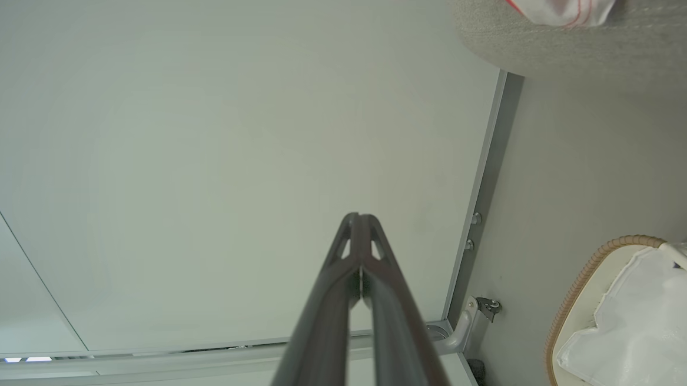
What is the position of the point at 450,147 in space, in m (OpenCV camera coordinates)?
(0.261, -0.111, 0.698)

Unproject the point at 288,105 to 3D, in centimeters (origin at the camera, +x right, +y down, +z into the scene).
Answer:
(-11.6, -18.6, 62.1)

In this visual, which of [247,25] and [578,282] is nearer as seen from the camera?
[578,282]

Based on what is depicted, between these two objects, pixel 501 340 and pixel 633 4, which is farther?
pixel 501 340

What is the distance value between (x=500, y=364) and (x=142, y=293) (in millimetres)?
1010

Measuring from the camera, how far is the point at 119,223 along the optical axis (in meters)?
0.689

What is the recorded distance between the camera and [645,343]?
35.6cm

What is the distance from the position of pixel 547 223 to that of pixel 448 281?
381 millimetres

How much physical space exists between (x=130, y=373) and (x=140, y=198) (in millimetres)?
548

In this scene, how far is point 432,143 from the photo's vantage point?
69.1 centimetres

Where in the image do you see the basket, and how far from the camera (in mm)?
(581, 293), 372 mm

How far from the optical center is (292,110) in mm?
627

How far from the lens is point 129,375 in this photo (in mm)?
804

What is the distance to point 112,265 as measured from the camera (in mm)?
737

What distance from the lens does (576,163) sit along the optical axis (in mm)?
528

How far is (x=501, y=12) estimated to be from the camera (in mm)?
237

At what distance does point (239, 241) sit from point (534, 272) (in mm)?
718

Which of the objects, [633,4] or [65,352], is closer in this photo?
[633,4]
